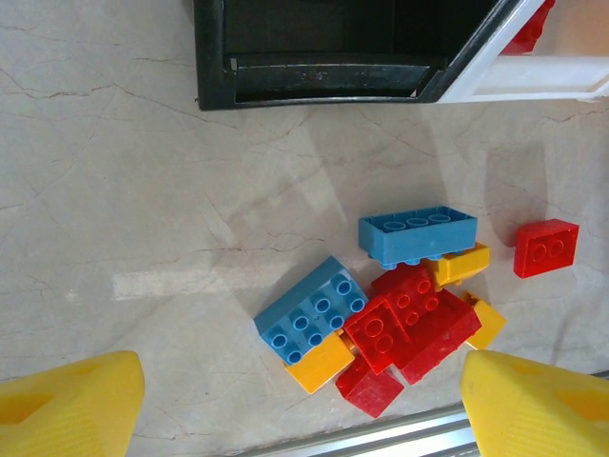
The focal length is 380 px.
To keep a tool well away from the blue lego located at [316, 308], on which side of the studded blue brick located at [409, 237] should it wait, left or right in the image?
right
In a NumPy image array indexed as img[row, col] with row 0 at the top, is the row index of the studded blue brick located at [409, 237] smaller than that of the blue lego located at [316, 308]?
yes
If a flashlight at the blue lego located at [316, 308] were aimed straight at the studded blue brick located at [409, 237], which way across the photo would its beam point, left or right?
right
